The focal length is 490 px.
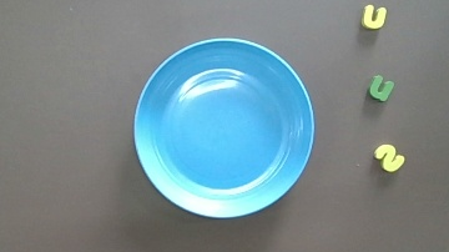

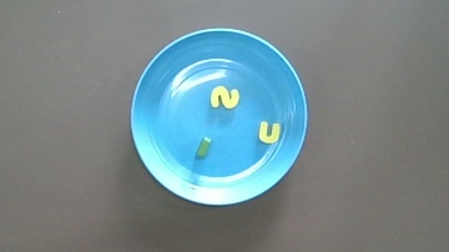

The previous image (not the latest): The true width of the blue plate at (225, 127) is 20 cm.
